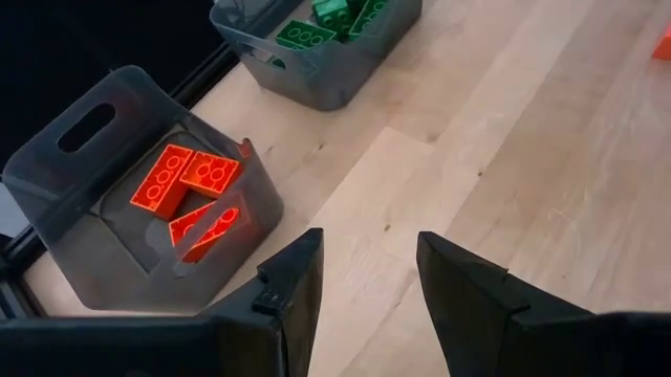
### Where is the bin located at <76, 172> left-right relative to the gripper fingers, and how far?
Roughly 25.4 centimetres left for the bin located at <76, 172>.

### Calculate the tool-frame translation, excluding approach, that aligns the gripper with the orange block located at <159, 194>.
The in-plane displacement from the gripper axis to the orange block located at <159, 194> amounts to 16.4 centimetres left and 4.5 centimetres down.

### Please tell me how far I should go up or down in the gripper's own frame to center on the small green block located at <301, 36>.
In the end effector's frame, the vertical correction needed to align with the small green block located at <301, 36> is 8.8 centimetres up.

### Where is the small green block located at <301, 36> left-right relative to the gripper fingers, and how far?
Roughly 4.9 centimetres left for the small green block located at <301, 36>.

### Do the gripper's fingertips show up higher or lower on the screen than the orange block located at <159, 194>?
The gripper's fingertips are lower in the picture.

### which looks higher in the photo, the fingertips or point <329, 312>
The fingertips are higher in the photo.

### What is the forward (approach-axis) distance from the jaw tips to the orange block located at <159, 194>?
17.4 centimetres from the fingertips.

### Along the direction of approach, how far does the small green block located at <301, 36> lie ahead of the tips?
Roughly 28.5 centimetres.

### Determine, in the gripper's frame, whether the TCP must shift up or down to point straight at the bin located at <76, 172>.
To aim directly at the bin located at <76, 172>, the end effector must shift, in its own frame, down.

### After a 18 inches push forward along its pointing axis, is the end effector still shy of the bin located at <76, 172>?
nope

